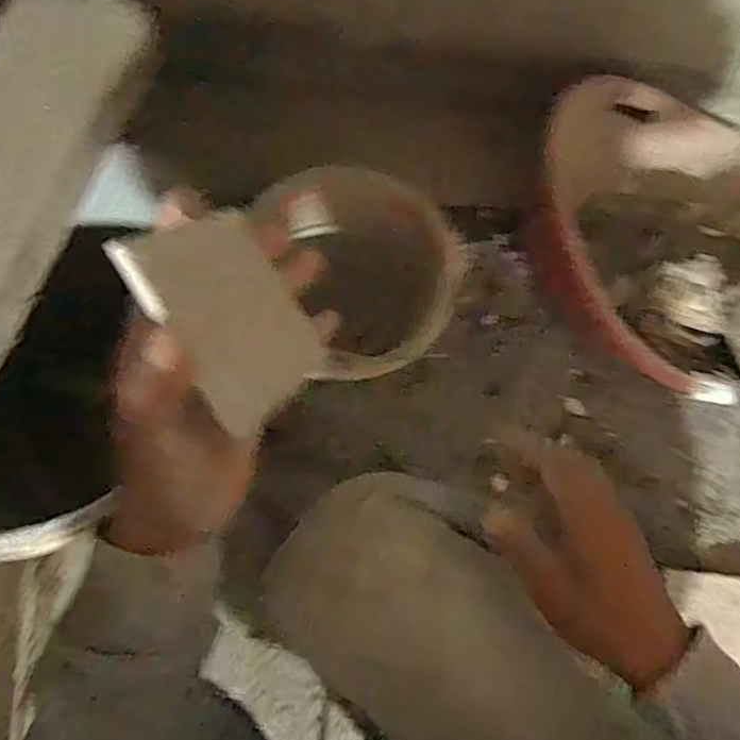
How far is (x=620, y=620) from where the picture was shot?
34.3 cm

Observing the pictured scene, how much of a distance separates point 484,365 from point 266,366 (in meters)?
0.587

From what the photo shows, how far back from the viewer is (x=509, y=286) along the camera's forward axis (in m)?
0.857

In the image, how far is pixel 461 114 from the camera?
1.020 metres

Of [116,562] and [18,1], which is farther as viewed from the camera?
[18,1]

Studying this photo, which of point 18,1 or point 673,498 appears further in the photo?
point 673,498

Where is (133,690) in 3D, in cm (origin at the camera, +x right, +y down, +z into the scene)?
(-11.1, 15.2, 34.6)

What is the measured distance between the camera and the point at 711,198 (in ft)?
3.131

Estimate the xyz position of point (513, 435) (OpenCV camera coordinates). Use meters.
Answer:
(0.192, 0.081, 0.849)

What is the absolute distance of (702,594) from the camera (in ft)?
2.496

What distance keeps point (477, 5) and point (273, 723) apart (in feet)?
3.071

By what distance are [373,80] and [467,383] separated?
1.621ft

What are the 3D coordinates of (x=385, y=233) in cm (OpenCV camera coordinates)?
(2.4, -17.1, 78.8)

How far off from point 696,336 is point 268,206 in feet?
1.790

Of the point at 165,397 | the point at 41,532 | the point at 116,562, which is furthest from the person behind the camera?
the point at 41,532

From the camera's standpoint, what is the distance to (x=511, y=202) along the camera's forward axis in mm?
1076

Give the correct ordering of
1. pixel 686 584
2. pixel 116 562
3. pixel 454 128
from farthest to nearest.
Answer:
1. pixel 454 128
2. pixel 686 584
3. pixel 116 562

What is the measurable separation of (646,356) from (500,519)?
45.7 cm

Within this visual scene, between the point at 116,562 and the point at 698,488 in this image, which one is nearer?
the point at 116,562

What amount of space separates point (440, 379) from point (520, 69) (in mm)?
498

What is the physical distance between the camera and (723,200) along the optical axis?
95.2 cm

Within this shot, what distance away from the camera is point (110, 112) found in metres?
0.484

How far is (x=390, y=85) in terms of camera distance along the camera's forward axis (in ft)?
3.234
